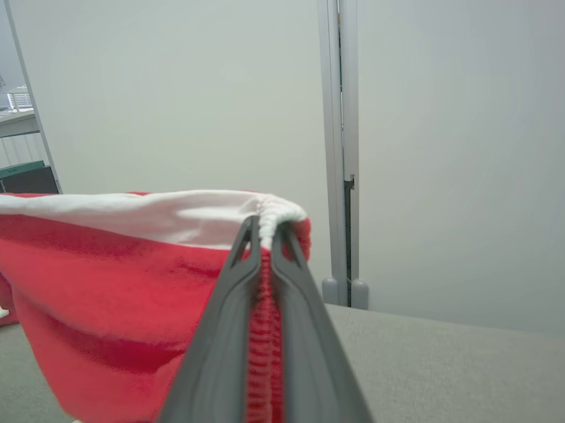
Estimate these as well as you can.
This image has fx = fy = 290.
camera range to point (372, 86): 56.2 centimeters
3D distance between point (113, 86) and point (256, 234): 89.4 centimeters
point (94, 148) rearward offset from point (291, 75): 26.5 centimeters
point (113, 86) depth from viewpoint: 76.7 centimeters
point (548, 234)–point (29, 118) distance: 162.5 centimeters
closer one (point (548, 234), point (256, 234)): point (256, 234)
point (29, 118) distance from viewpoint: 105.8 centimeters
3D distance between point (94, 148) and point (291, 75): 66.8 centimeters
